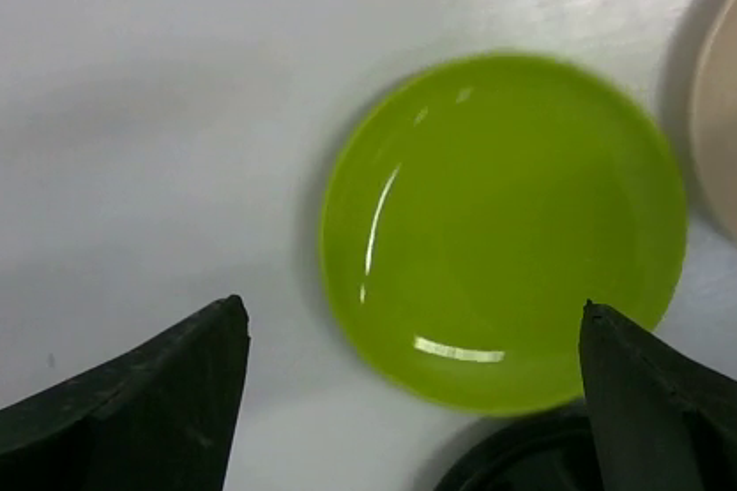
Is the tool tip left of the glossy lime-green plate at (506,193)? yes
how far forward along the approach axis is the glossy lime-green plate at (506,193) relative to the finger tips It's 11.5 cm.
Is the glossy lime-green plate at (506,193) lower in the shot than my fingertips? No.
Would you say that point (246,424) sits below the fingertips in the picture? Yes.
